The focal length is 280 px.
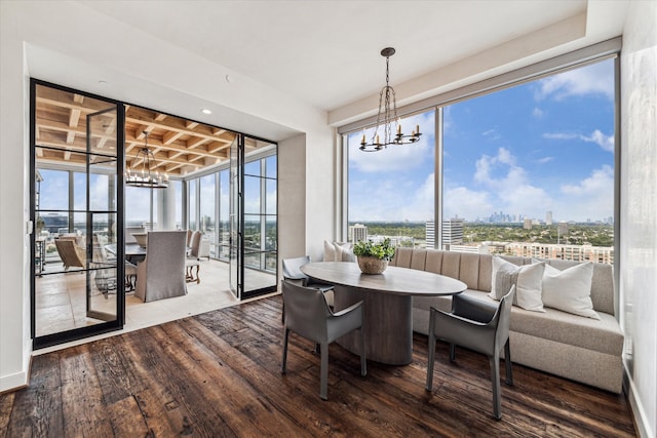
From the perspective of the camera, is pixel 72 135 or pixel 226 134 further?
pixel 226 134

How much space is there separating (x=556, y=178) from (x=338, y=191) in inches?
117

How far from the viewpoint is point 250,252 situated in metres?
4.44

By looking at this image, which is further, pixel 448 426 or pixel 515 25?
pixel 515 25

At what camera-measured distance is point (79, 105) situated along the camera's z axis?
9.25ft

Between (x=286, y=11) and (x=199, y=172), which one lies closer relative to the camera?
(x=286, y=11)

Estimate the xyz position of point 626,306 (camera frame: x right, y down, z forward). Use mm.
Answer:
(2314, 677, 2137)

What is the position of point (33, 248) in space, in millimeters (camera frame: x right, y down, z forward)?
(-2696, 272, 2516)

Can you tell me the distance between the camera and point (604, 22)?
2260 millimetres

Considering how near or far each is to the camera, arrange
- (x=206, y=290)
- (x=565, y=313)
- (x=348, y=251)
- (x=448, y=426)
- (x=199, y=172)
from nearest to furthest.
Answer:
1. (x=448, y=426)
2. (x=565, y=313)
3. (x=348, y=251)
4. (x=206, y=290)
5. (x=199, y=172)

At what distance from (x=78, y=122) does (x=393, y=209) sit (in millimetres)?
3921

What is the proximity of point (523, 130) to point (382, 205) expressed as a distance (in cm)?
201

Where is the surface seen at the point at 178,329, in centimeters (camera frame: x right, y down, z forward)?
(-168, 124, 308)

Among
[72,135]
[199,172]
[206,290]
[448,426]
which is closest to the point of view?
[448,426]

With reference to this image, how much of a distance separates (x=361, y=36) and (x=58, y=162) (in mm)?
3250

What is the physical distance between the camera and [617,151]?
246 cm

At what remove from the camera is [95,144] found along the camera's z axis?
2936mm

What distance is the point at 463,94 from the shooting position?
133 inches

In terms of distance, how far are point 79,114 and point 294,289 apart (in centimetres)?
290

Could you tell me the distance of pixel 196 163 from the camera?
25.0 ft

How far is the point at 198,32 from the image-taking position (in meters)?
2.68

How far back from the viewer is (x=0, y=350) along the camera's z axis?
6.49 feet

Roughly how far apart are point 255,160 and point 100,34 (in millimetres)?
2353
